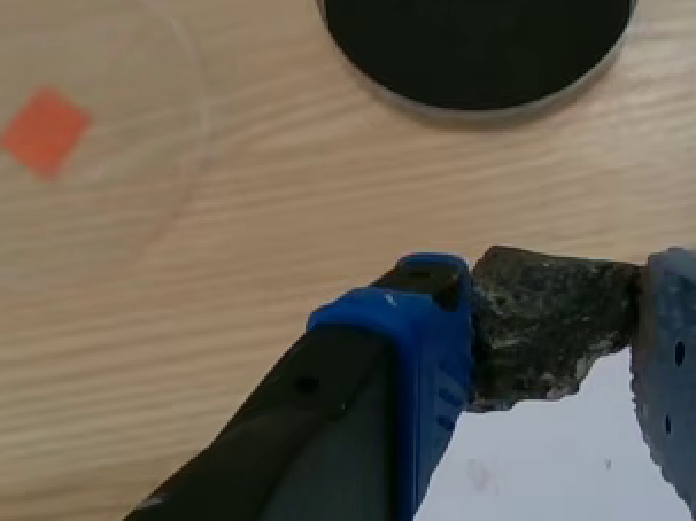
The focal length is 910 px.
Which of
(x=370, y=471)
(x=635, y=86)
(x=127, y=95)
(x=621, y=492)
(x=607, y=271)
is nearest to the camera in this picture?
(x=370, y=471)

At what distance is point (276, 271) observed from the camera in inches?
9.46

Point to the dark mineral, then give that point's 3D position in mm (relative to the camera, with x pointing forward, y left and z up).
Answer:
(540, 327), at (129, -28, -10)

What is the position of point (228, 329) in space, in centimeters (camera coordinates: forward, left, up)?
(23.9, 3.0, -1.8)

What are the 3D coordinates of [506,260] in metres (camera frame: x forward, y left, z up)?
(0.139, -0.025, 0.000)

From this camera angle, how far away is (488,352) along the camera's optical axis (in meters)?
0.131

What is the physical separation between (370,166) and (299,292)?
39 mm

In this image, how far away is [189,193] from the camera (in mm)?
249

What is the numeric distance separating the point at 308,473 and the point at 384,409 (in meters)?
0.021

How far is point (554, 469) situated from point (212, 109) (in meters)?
0.132

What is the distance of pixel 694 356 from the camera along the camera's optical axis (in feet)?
0.368

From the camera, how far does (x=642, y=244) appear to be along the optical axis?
0.227 m

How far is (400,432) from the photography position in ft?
0.371

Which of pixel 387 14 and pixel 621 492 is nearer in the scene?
pixel 621 492

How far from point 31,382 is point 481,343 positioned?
0.152 meters

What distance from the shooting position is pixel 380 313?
4.45 inches

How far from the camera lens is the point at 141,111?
25.7 cm
